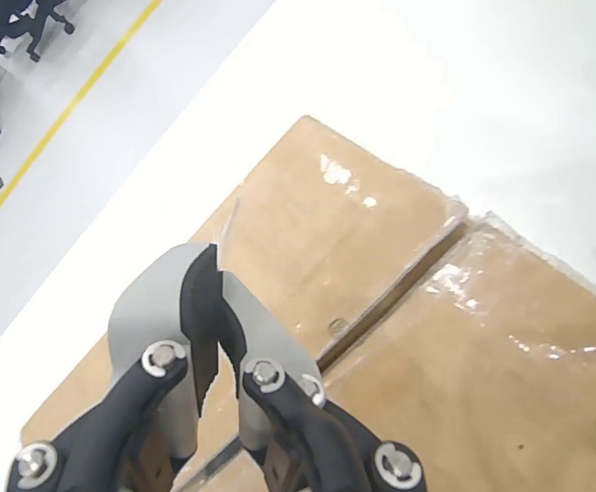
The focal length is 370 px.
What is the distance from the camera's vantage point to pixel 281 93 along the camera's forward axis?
19.16 inches

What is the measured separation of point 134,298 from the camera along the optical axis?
0.101 meters

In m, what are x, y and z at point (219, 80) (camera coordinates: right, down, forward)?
(-0.113, -0.240, 0.542)

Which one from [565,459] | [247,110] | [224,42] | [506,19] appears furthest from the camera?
[224,42]

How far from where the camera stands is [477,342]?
0.547 feet

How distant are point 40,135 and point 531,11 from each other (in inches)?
93.87

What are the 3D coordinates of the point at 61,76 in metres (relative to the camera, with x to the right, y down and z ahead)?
(-1.463, -1.079, 2.130)

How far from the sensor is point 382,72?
442 millimetres

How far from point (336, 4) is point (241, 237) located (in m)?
0.424

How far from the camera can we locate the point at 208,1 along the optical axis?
1.797 m

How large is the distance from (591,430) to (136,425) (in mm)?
162

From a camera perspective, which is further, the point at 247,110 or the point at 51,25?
the point at 51,25

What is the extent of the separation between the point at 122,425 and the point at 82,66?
2600mm

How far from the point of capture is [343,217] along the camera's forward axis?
0.671 feet

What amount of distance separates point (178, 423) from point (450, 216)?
154mm

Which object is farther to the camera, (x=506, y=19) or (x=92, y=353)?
(x=506, y=19)

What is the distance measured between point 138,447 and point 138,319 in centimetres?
3.6

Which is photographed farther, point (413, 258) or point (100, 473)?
point (413, 258)

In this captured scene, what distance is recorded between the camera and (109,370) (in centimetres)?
22.1

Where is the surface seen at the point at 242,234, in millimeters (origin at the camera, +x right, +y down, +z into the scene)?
(-33, -7, 223)

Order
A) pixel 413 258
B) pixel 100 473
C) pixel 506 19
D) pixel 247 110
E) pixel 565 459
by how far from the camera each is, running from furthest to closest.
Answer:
pixel 247 110 → pixel 506 19 → pixel 413 258 → pixel 565 459 → pixel 100 473

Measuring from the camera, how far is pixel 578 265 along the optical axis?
0.312m

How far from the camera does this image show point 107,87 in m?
1.874
